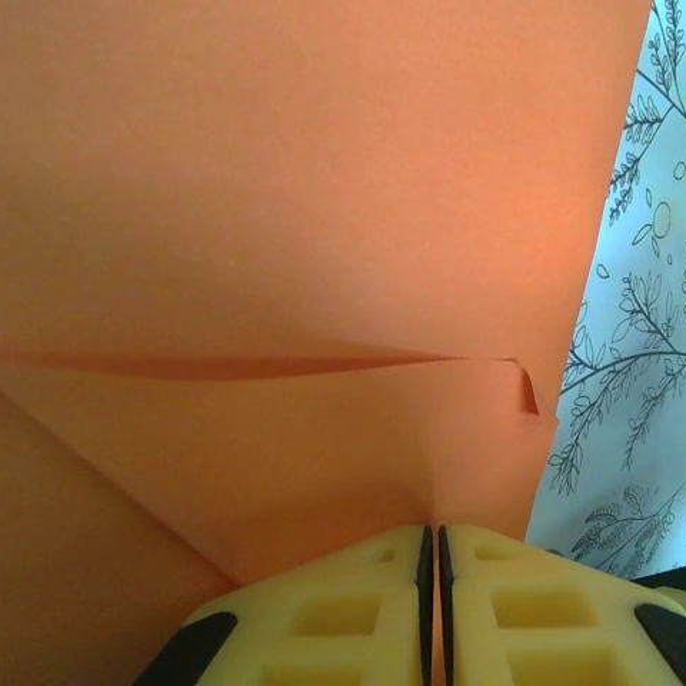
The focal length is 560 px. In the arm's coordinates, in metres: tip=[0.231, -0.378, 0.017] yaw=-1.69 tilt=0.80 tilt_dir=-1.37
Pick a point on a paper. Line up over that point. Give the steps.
Paper: at (292, 186)
Going straight down, the gripper lands at: (423, 540)
Gap right in the picture ~ -0.021 m
Gap up in the picture ~ 0.059 m
Picture right, in the arm's axes = (cos(yaw), sin(yaw)) = (cos(-1.69), sin(-1.69)) = (-0.119, -0.993)
Picture up, in the arm's axes = (-sin(yaw), cos(yaw)) = (0.993, -0.119)
Move = gap right * picture right + gap up * picture up = -0.021 * (-0.119, -0.993) + 0.059 * (0.993, -0.119) = (0.061, 0.014) m
New position = tip + move = (0.231, -0.378) + (0.061, 0.014) = (0.292, -0.364) m
Distance to move = sqrt(0.061**2 + 0.014**2) = 0.063 m
Lined up before moving (within 0.02 m)? 0.063 >= 0.02, so no
